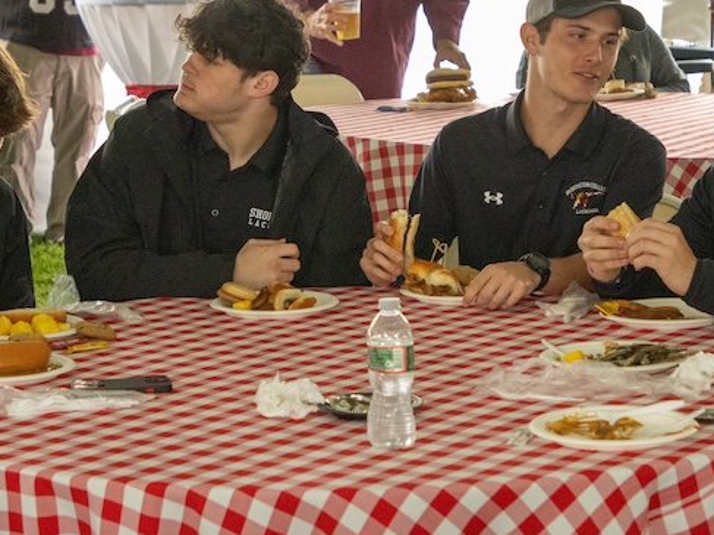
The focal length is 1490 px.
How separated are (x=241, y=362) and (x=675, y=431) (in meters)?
0.82

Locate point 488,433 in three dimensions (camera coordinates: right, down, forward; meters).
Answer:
(0.19, 0.24, 2.16)

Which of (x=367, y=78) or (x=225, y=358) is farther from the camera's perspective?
(x=367, y=78)

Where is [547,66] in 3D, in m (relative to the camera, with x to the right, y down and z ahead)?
(0.45, -0.48, 3.56)

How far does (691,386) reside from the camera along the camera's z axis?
92.6 inches

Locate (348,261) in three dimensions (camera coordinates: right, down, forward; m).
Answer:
(-0.02, -0.01, 3.47)

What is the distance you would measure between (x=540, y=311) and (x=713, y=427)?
34.1 inches

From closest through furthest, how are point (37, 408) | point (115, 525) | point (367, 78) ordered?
point (115, 525), point (37, 408), point (367, 78)

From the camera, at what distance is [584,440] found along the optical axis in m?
2.07

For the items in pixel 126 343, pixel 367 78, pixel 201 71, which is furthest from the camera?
pixel 367 78

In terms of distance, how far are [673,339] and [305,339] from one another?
0.67 m

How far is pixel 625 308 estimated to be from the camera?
115 inches

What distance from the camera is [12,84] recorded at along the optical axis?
10.5 feet

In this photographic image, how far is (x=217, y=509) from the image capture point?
1894 millimetres

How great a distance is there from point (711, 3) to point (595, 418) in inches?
237

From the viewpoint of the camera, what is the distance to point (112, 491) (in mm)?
1918

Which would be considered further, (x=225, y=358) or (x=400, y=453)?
(x=225, y=358)

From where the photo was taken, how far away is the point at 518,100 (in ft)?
12.0

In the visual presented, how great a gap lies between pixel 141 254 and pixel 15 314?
0.46 m

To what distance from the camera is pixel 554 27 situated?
3606 millimetres

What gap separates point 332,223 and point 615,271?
726 millimetres

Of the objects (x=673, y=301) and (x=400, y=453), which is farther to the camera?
(x=673, y=301)

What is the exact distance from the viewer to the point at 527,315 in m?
2.98
